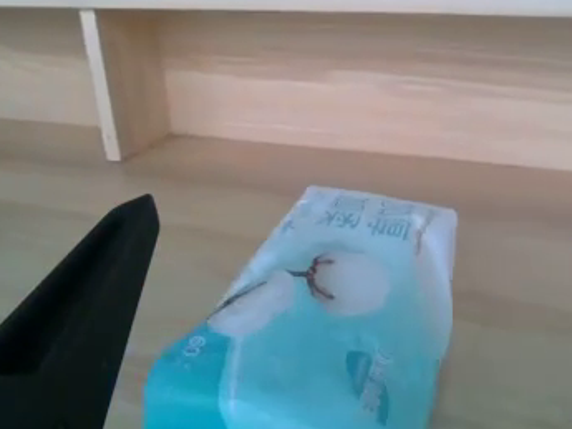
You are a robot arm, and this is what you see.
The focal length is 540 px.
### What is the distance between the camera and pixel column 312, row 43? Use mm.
571

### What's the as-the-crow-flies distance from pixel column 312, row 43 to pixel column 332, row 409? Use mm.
448

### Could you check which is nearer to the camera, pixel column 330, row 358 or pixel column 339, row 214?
pixel column 330, row 358

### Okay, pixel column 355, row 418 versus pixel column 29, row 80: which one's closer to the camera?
pixel column 355, row 418

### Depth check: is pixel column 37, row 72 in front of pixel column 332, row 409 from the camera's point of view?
No

